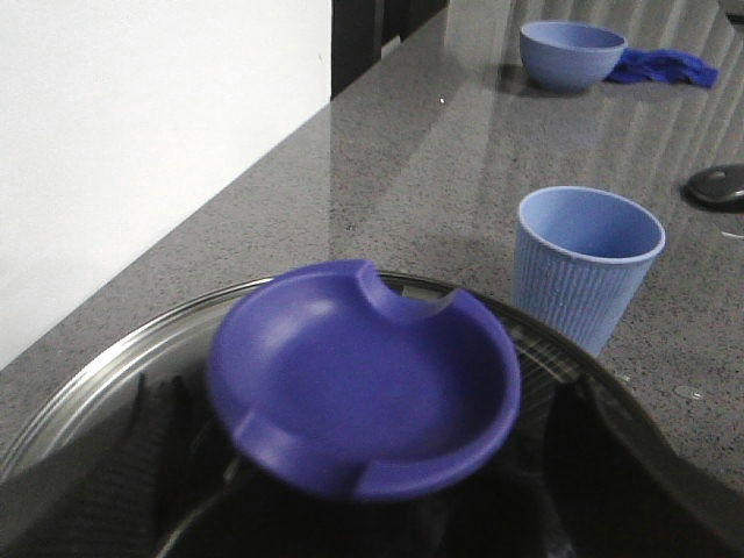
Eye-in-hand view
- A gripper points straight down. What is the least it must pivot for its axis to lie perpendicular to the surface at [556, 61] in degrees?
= 71
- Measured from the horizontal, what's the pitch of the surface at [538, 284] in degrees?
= 82
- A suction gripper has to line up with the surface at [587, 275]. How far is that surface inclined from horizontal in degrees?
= 81
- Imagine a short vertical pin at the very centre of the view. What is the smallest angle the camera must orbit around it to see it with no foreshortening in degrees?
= 38
